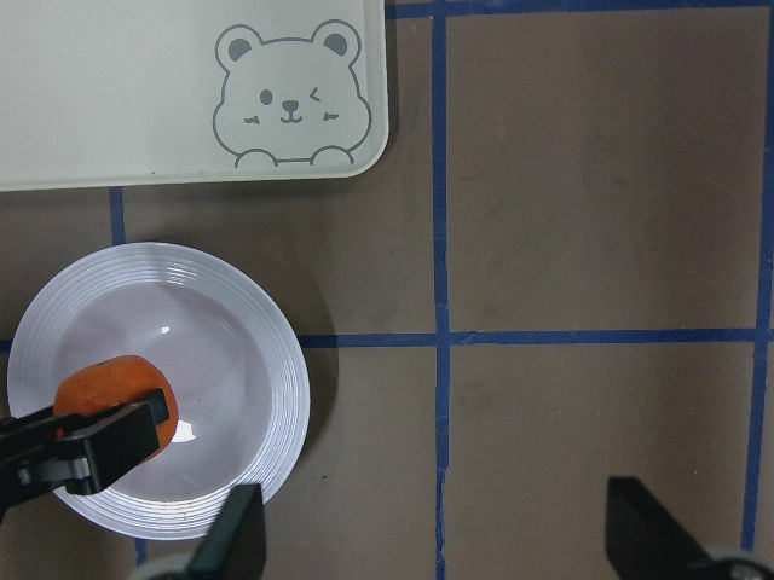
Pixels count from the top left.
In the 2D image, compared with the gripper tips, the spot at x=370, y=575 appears lower.
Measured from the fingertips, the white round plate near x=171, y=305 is 311 mm away.
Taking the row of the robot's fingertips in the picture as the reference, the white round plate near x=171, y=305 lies above it.
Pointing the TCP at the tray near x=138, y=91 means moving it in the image up.
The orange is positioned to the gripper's left.
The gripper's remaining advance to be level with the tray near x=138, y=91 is 270 mm.
